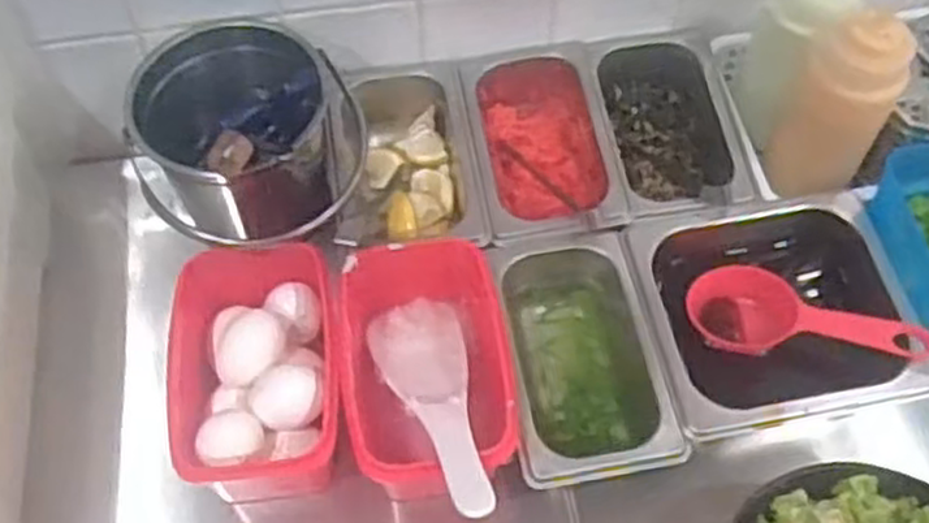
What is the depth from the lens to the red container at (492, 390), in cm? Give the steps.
Edges: (428, 240), (428, 496)
Real size across the view ≈ 17.2 cm
Apparent size = 496 - 240 = 256 px
Focal length ≈ 980 px
Depth = focal length * real size / apparent size = 980 * 17.2 / 256 = 65.8 cm
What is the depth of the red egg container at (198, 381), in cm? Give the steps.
Edges: (253, 250), (253, 501)
Real size across the view ≈ 16.9 cm
Apparent size = 501 - 250 = 251 px
Depth = focal length * real size / apparent size = 980 * 16.9 / 251 = 66.0 cm
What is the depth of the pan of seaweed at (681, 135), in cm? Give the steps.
Edges: (644, 36), (695, 209)
Real size across the view ≈ 14.1 cm
Apparent size = sqrt((695 - 644)^2 + (209 - 36)^2) = 180 px
Depth = focal length * real size / apparent size = 980 * 14.1 / 180 = 76.8 cm
